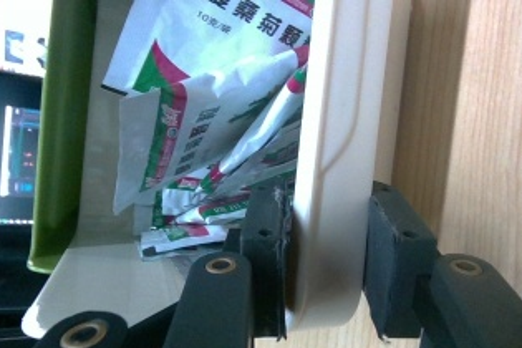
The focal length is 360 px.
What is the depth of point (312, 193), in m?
0.088
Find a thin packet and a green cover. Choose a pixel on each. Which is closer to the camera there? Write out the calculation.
Thin packet: at (186, 37), depth ≈ 11.1 cm
Green cover: at (72, 30), depth ≈ 15.0 cm
Depths: 11.1 < 15.0
Closer: thin packet
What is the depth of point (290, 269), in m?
0.092
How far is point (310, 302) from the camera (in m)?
0.089
